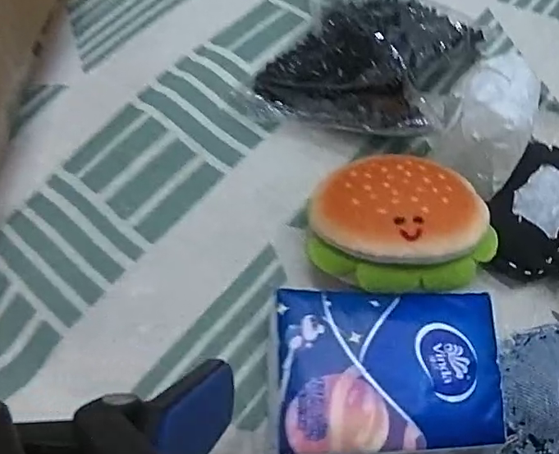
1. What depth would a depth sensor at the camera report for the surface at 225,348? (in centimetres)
In this image, the depth of the surface at 225,348 is roughly 19.4 cm.
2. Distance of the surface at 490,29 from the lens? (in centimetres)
Looking through the camera, the surface at 490,29 is about 26.0 cm away.
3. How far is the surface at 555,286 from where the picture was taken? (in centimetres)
Measured from the camera, the surface at 555,286 is 21.2 cm away.
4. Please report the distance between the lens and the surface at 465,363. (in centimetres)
The photo places the surface at 465,363 at a depth of 17.5 cm.
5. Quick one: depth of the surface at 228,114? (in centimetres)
Relative to the camera, the surface at 228,114 sits at a depth of 23.9 cm.
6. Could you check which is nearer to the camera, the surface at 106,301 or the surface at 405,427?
Checking the surface at 106,301 against the surface at 405,427, the one with less depth is the surface at 405,427.
